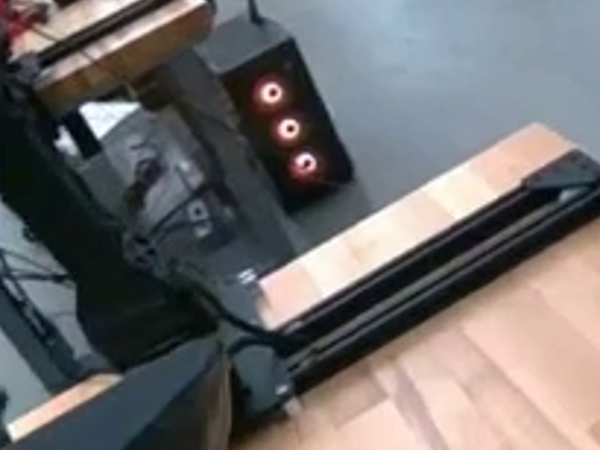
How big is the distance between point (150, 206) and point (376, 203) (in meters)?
0.645

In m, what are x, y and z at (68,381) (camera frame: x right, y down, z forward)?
(-0.519, 0.357, 2.239)

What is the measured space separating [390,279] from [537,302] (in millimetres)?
134

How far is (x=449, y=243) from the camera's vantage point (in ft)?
2.655

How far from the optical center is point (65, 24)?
2.130 metres

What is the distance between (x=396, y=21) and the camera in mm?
3725

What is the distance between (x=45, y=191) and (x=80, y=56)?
1390 millimetres

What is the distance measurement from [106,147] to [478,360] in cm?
249.7

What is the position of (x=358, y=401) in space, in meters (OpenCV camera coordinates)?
(0.047, 0.135, 0.728)

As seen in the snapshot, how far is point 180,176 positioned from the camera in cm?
279.1

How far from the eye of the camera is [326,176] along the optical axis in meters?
2.785

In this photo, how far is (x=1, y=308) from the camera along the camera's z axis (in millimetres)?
2090

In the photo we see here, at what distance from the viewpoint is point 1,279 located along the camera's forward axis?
207.4 cm

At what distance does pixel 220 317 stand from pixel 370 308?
0.131 meters

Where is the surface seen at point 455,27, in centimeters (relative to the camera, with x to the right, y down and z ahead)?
(57.3, -72.2, 343.3)

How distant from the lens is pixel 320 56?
3776 mm

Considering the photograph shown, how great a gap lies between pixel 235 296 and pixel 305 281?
71 millimetres

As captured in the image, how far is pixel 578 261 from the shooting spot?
0.743 meters
